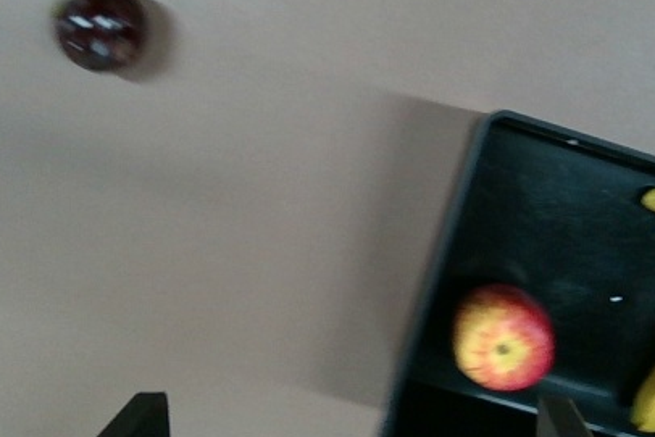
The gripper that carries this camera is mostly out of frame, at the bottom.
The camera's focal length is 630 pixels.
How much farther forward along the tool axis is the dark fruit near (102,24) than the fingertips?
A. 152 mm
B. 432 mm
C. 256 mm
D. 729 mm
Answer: C
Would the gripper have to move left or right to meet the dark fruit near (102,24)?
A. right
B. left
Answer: B
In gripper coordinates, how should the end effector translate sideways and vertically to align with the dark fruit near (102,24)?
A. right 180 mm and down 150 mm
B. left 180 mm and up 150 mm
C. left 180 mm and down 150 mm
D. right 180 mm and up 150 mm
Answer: B
